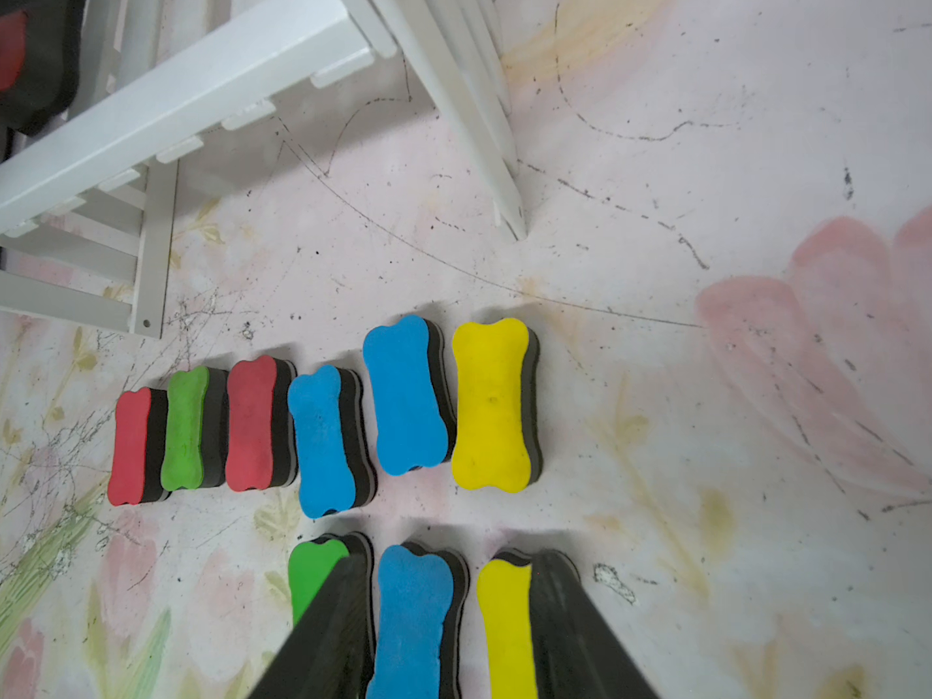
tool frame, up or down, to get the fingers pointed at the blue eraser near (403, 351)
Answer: down
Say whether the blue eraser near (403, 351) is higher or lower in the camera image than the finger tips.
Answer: higher
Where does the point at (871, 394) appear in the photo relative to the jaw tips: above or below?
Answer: above
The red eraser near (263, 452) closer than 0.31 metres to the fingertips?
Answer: yes
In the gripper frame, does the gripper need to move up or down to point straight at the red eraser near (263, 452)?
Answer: down
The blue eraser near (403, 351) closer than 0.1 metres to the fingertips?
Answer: no
